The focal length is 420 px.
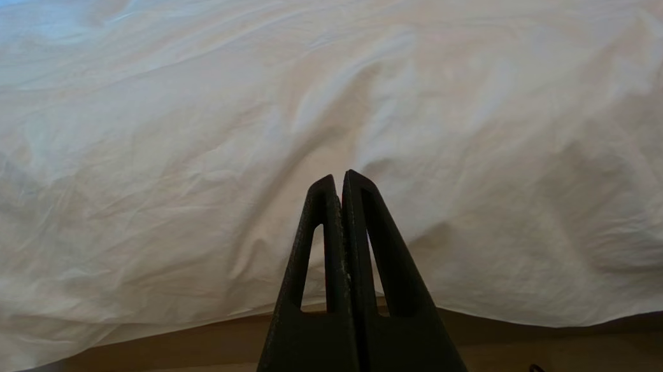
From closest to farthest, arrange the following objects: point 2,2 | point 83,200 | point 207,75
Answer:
1. point 83,200
2. point 207,75
3. point 2,2

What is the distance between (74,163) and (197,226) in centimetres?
12.6

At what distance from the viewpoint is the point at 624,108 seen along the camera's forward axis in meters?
0.39

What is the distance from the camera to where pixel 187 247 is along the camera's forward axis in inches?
14.80

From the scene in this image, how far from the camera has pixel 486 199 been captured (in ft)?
1.23

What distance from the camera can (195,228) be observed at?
1.224 feet

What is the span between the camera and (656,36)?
43.2 cm

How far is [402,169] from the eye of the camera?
0.37m

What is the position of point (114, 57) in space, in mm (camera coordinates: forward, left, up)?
(465, 247, 147)

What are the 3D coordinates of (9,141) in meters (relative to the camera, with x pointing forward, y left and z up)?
(0.372, 0.302, 0.042)

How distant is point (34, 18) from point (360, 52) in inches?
19.25

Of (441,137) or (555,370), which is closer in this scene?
(441,137)

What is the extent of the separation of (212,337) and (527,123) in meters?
0.64

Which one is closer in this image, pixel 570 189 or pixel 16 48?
pixel 570 189

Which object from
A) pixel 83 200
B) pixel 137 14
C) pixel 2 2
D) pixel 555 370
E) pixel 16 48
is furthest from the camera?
pixel 555 370

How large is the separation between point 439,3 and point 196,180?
36.1 cm

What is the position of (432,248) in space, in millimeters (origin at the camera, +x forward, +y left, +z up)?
(391, -93, -58)

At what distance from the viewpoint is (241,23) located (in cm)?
49.7

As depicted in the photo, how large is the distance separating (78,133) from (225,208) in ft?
0.51

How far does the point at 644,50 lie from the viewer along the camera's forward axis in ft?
1.36

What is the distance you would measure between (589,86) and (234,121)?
0.32 meters

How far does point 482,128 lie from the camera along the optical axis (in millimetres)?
370

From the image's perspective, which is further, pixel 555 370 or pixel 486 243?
pixel 555 370
